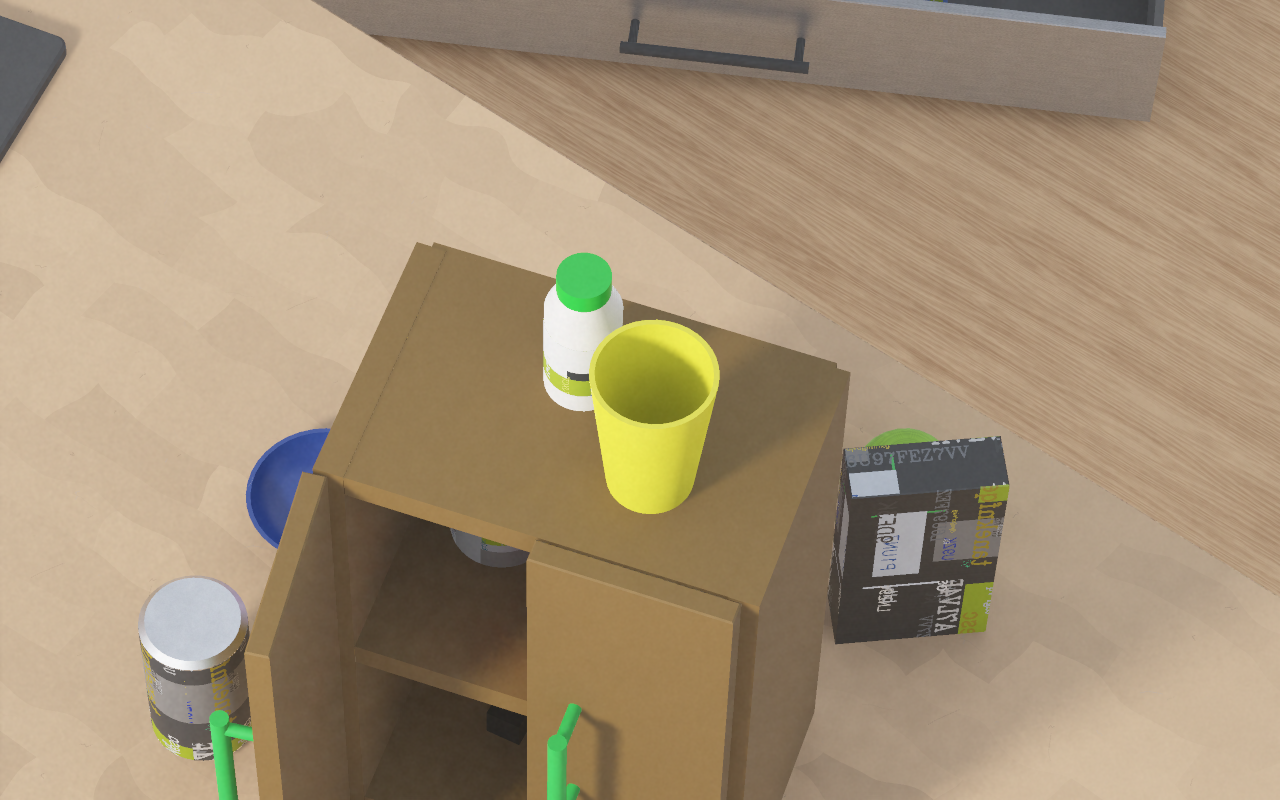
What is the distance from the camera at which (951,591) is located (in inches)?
111.89

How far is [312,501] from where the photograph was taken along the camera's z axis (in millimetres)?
2479

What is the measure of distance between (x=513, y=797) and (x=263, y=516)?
26.0cm

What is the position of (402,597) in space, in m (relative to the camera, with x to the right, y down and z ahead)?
(-0.138, 0.115, 2.661)

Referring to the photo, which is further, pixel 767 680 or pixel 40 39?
pixel 40 39

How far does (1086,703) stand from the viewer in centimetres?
286.4

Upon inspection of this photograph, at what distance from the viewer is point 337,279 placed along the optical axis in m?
3.027

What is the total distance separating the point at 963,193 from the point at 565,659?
1.601 m

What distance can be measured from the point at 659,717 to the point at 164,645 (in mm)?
346

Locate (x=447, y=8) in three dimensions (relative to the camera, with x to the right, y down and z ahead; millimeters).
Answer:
(-172, -350, 4083)

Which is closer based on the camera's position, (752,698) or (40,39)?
(752,698)

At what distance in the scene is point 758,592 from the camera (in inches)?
96.57

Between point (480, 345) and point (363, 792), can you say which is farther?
point (363, 792)

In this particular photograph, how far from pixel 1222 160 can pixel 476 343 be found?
1684 millimetres

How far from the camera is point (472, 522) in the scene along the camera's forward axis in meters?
2.480

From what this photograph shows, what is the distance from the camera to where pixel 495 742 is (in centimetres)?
282.0

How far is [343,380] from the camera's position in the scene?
2.984 meters
